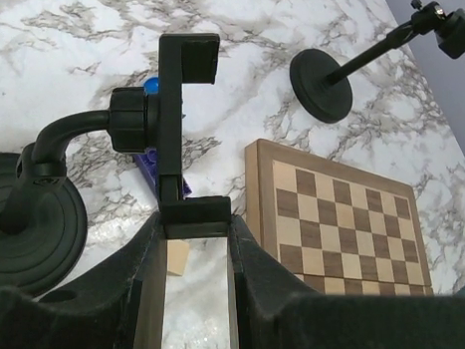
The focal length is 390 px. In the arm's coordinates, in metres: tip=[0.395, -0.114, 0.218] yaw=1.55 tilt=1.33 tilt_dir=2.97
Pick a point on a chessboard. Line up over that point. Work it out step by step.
Chessboard: at (338, 222)
Spot straight below the gripper: (199, 224)
Gap right in the picture ≈ 0.282 m
Gap up in the picture ≈ 0.091 m
Picture right, in the arm's axes = (cos(yaw), sin(yaw)) = (cos(1.55), sin(1.55)) = (0.021, 1.000)
Picture up, in the arm's axes = (-sin(yaw), cos(yaw)) = (-1.000, 0.021)
Move = gap right · picture right + gap up · picture up = 0.282 · (0.021, 1.000) + 0.091 · (-1.000, 0.021) = (-0.085, 0.284) m
New position = tip + move = (0.395, -0.114) + (-0.085, 0.284) = (0.310, 0.170) m
Length of the move = √((-0.085)² + 0.284²) = 0.296 m
Lined up before the move (within 0.02 m)? 0.296 ≥ 0.02, so no
